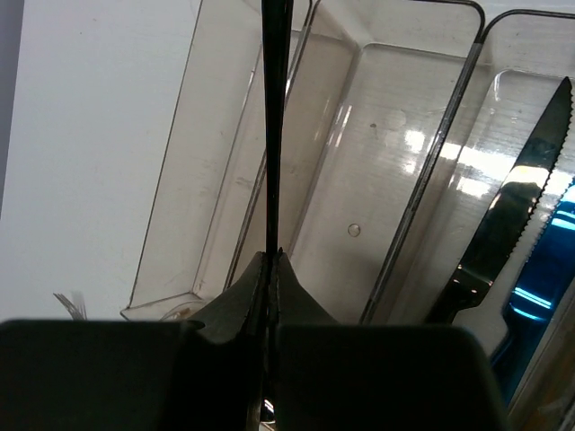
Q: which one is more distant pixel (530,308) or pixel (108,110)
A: pixel (108,110)
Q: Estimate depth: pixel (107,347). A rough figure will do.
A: 32 millimetres
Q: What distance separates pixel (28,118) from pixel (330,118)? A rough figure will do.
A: 434 millimetres
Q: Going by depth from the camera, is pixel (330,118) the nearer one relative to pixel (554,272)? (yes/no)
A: no
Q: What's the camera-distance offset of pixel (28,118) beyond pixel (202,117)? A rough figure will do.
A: 206 millimetres
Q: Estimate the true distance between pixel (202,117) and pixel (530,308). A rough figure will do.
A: 230 millimetres
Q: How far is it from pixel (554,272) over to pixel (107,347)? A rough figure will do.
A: 204 millimetres
